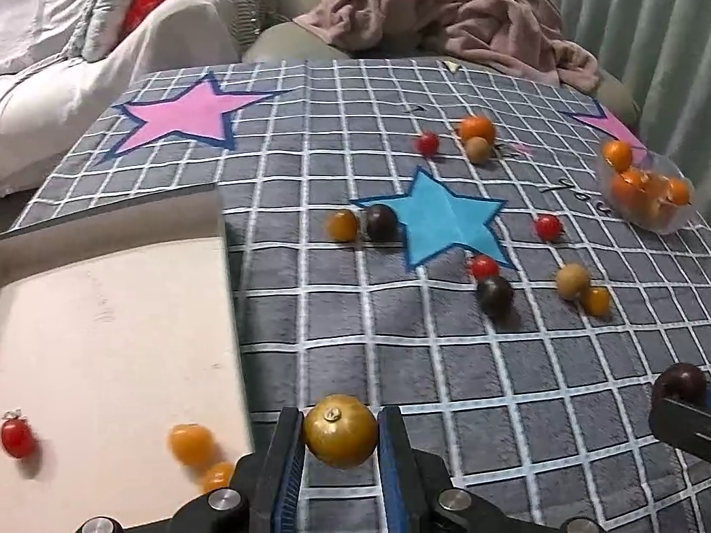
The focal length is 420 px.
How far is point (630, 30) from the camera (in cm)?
75.1
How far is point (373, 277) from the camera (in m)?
0.276
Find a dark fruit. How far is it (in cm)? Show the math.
Pixel: (493, 290)
Opposite edges: (484, 277), (506, 314)
Span in the image = √((506 - 484)² + (314 - 277)²) = 43 px
Actual span ≈ 2.7 cm
Depth = focal length · actual span / span in the image = 420 · 2.7 / 43 = 26.4 cm
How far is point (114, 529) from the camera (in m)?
0.065
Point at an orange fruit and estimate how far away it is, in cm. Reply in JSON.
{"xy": [617, 152], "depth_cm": 33.5}
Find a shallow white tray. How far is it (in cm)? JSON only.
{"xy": [96, 321], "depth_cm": 24.1}
